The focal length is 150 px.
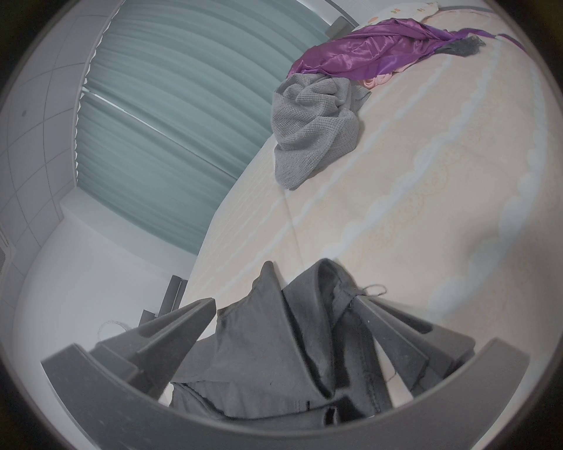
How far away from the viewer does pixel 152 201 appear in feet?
5.37

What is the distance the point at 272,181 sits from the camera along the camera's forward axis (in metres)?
0.36

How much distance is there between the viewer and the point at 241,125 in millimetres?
1201

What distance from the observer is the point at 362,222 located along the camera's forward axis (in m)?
0.11

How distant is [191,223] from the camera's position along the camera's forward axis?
1.95 metres

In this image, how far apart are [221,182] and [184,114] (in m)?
0.78

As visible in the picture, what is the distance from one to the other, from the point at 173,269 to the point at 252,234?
8.121 ft

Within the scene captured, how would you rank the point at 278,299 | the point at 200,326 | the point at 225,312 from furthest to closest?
the point at 225,312 > the point at 278,299 > the point at 200,326

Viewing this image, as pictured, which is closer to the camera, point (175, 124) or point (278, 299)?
point (278, 299)

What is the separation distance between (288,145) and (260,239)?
0.16 meters

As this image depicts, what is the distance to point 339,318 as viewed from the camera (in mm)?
84

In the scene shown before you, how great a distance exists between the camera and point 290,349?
0.322 feet

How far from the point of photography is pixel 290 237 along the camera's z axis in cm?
18.6

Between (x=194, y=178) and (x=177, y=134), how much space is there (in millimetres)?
503

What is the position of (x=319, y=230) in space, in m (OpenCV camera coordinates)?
(0.038, 0.006, 0.151)

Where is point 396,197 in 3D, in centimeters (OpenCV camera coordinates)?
(8.7, -2.1, 9.7)

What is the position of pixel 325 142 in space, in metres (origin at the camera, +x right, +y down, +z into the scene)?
(0.054, -0.099, 0.166)

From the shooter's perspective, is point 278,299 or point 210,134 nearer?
point 278,299

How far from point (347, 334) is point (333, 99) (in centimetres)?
24.6

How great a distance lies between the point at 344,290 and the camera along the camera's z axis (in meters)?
0.09

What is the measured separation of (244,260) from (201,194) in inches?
66.50

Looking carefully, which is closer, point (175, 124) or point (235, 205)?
point (235, 205)

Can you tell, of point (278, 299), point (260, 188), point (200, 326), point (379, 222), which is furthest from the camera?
point (260, 188)
